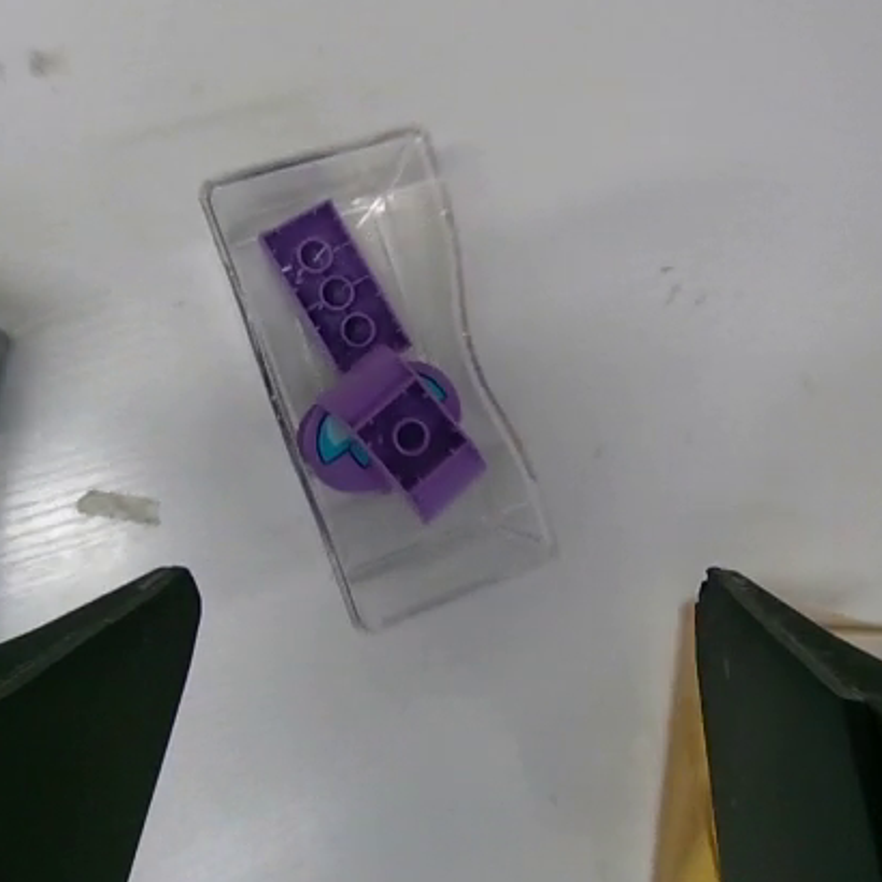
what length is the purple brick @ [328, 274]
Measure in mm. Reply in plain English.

The longest measurement of the purple brick @ [328, 274] is around 56 millimeters.

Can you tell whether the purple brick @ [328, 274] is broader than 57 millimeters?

No

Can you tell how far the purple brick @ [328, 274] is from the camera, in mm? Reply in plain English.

The depth of the purple brick @ [328, 274] is 324 millimeters.

